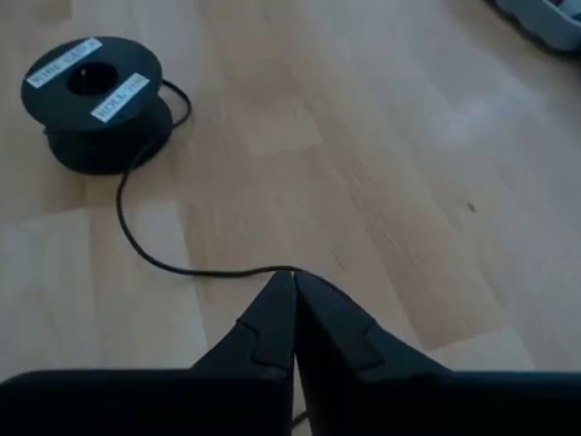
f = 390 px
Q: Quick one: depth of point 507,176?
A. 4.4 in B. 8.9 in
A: B. 8.9 in
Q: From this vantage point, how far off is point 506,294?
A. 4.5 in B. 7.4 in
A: B. 7.4 in
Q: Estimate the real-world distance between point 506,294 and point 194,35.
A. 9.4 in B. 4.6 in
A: A. 9.4 in
